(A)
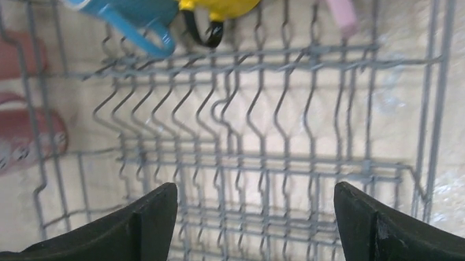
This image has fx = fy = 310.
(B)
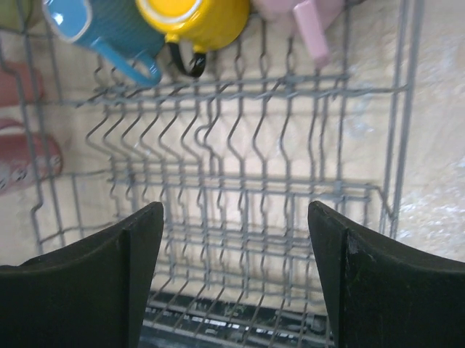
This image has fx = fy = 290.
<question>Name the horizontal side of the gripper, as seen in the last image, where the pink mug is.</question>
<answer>Left.</answer>
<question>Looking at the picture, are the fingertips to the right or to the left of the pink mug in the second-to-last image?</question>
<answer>Right.</answer>
